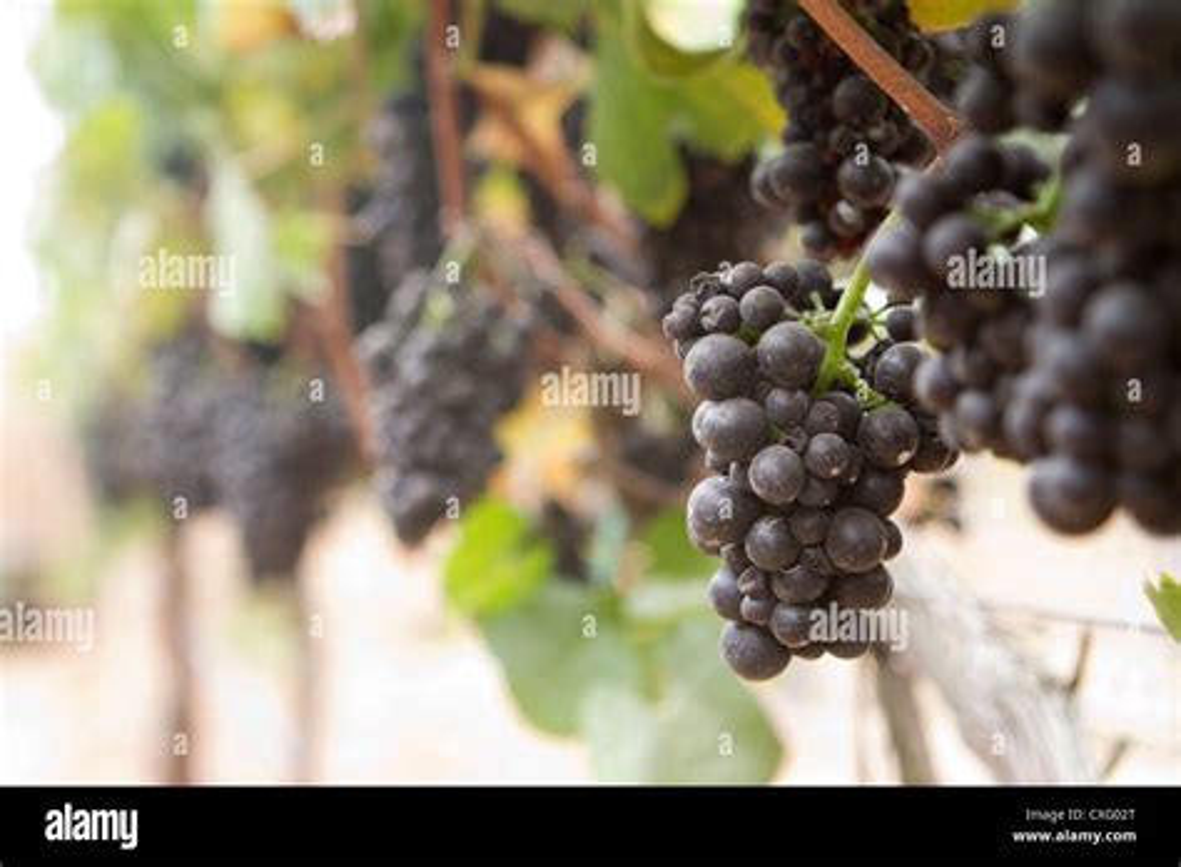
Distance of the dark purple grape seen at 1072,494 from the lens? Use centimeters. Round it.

Looks like 30 centimeters.

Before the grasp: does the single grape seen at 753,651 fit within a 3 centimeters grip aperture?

Yes

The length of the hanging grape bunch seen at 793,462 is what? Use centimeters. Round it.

Maybe 8 centimeters.

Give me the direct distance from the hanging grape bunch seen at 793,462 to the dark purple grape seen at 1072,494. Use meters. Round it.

Close to 0.08 meters.

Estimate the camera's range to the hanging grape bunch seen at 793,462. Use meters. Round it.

Somewhere near 0.38 meters.

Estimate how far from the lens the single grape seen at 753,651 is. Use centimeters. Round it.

40 centimeters from the camera.

